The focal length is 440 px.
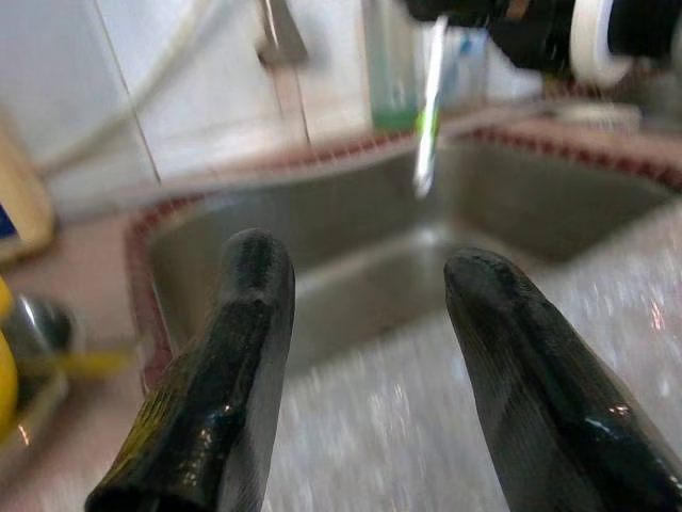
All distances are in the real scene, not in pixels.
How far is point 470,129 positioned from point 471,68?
91 millimetres

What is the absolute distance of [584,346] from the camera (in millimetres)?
66

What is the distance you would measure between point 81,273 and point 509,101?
1.815ft

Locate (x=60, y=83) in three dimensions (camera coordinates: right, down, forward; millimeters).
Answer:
(-271, -164, 407)

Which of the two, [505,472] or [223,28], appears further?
[223,28]

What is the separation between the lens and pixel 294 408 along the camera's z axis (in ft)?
0.416

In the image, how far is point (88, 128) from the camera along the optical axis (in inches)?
16.88

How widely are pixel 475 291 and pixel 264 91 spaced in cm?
47.7

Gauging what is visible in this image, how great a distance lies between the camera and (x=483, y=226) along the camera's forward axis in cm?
54.5

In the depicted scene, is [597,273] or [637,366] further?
[597,273]

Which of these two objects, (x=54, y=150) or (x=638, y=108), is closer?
(x=54, y=150)

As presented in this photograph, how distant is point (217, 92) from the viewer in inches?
18.78

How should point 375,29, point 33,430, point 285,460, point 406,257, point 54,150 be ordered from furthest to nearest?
1. point 406,257
2. point 375,29
3. point 54,150
4. point 33,430
5. point 285,460

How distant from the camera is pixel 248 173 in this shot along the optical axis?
467 millimetres

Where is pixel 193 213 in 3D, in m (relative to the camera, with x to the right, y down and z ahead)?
(-0.148, -0.041, 0.419)

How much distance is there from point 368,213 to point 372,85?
0.160 metres

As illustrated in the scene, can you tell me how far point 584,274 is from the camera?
16.7 cm

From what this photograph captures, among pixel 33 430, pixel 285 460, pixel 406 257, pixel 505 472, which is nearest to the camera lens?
pixel 505 472

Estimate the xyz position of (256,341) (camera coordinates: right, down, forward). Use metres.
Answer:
(-0.013, 0.013, 0.064)

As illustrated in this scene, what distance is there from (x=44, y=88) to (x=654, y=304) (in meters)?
0.499

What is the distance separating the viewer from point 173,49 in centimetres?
44.0

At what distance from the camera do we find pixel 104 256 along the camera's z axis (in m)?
0.333

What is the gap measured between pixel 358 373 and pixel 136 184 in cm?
42.2
